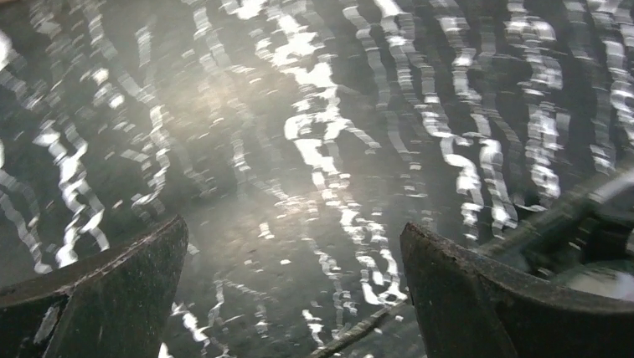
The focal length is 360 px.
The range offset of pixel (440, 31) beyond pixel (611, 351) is 0.326 m.
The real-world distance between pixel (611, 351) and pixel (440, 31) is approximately 0.380 m.
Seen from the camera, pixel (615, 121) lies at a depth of 0.474 m.
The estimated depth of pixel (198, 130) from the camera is 0.302 m.
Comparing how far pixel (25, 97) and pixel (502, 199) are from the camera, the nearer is pixel (25, 97).
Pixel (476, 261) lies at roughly 0.101 m from the camera.
